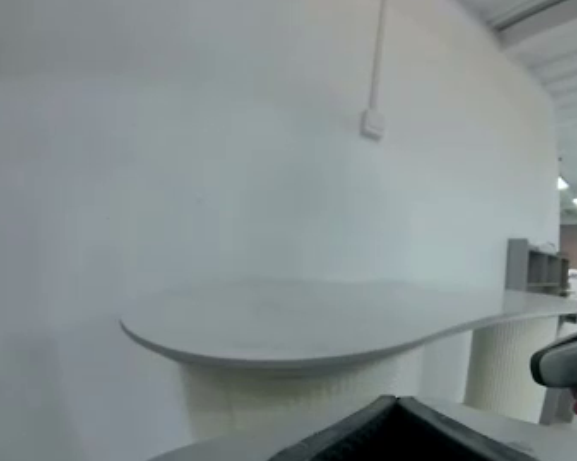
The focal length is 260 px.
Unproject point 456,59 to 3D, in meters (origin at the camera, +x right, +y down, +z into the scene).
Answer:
(0.847, -1.034, 1.158)

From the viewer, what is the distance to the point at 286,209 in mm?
877

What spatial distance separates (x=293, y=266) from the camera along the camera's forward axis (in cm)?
86.6

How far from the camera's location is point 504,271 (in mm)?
1166

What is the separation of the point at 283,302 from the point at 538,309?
62.9 cm

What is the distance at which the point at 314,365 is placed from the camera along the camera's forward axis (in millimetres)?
220

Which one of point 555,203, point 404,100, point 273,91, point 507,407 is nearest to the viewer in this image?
point 507,407

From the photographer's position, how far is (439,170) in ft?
3.473

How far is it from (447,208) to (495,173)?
1.718 feet

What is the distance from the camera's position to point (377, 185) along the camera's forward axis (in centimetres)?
96.5

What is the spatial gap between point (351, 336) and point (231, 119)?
2.590 ft

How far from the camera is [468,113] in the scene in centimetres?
114.6

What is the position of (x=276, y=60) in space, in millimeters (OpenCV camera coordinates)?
(-76, -602, 902)

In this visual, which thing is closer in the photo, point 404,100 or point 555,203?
point 404,100

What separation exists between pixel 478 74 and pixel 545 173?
1.052 m

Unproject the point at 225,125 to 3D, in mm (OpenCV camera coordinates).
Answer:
(-208, -326, 849)

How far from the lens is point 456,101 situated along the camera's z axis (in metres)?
1.128

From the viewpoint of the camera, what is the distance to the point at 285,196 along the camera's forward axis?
877mm

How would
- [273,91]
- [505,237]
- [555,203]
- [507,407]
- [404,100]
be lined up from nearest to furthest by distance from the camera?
[507,407], [273,91], [404,100], [505,237], [555,203]

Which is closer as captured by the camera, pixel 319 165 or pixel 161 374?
pixel 161 374

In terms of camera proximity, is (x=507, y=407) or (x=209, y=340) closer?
(x=209, y=340)

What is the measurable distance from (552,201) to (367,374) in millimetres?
2383

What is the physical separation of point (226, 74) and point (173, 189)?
0.407m
